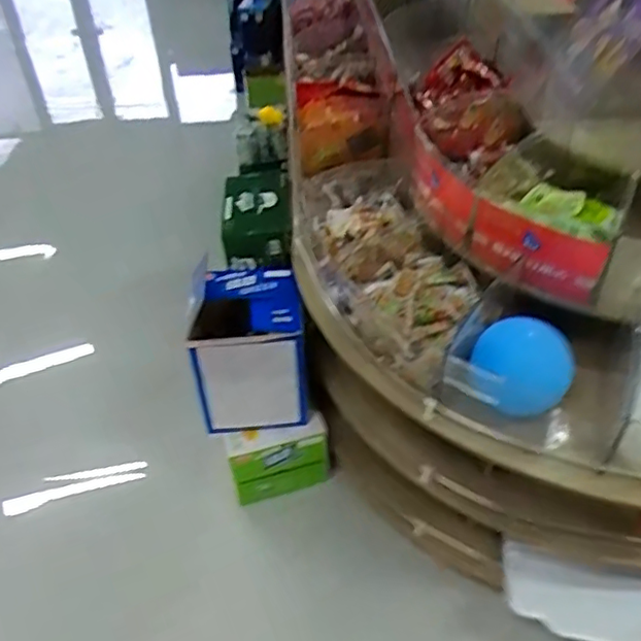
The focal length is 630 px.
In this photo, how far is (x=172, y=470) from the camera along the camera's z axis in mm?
1623

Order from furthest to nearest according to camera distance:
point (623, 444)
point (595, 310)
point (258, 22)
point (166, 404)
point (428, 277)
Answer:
point (258, 22), point (166, 404), point (428, 277), point (595, 310), point (623, 444)

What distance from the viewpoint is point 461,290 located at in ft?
4.064

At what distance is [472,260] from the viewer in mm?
1265

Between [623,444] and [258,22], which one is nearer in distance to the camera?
[623,444]

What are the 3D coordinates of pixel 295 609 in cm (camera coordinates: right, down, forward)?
(-6.5, 74.3, 161.1)

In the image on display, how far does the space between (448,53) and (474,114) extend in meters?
0.332

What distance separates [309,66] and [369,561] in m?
1.451

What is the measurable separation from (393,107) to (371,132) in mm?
109

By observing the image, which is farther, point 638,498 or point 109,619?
point 109,619

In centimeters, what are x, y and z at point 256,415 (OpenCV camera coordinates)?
(-15.7, 23.3, 153.2)

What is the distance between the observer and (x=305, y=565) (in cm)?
162.9

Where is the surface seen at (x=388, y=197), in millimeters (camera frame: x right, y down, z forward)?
(151, -275, 1398)

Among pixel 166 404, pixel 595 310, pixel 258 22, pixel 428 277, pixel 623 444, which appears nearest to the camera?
pixel 623 444

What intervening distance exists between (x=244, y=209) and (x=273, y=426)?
1.769 feet

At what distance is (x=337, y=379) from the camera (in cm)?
154.2

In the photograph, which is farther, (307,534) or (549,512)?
(307,534)

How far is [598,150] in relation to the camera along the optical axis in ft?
4.000

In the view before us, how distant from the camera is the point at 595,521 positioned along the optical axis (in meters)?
1.273

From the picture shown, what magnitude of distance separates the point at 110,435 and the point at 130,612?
47.4cm

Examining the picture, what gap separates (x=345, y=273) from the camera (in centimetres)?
125.5

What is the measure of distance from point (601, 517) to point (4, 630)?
155.6cm

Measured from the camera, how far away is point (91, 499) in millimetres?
1775
